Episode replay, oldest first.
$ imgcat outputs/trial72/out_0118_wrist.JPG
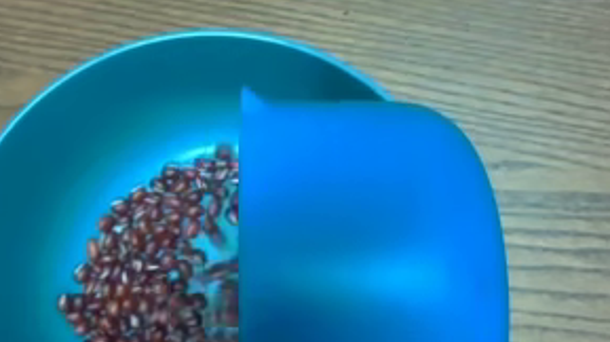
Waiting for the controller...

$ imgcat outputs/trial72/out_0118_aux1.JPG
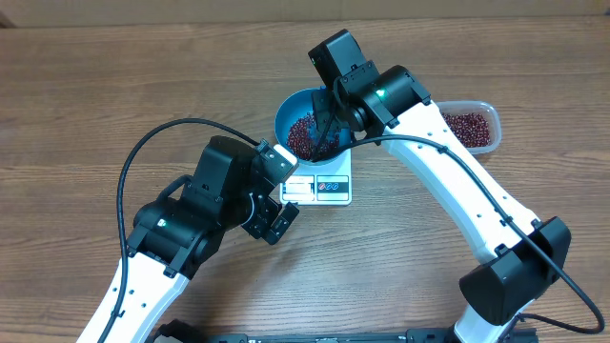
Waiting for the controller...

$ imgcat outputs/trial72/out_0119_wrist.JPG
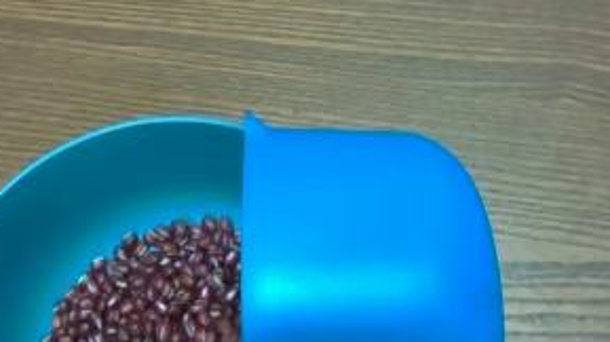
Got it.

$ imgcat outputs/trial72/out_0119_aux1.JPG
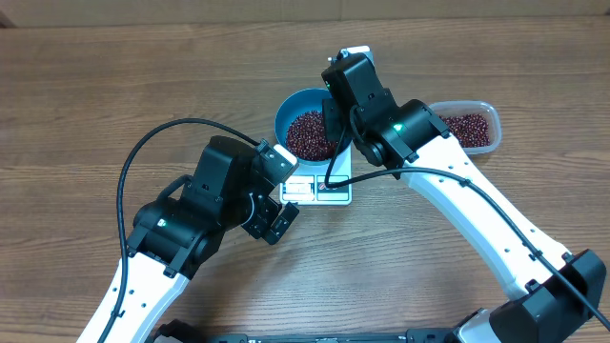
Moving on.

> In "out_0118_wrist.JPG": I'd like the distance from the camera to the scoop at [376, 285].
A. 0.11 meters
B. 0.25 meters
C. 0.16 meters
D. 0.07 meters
A
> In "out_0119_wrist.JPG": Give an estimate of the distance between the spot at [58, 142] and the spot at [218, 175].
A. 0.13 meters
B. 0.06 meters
A
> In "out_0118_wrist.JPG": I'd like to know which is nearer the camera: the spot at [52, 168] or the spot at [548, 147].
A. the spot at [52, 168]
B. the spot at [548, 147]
A
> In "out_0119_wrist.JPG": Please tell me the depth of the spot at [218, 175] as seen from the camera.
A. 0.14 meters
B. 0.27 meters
B
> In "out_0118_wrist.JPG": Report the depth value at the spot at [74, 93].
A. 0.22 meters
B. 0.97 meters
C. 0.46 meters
A
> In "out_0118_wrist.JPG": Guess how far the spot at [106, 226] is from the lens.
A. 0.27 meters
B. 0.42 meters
A
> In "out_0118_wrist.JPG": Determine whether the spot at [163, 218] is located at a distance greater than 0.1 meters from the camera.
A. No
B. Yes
B
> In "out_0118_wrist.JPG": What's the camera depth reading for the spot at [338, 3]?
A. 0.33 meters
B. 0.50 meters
A
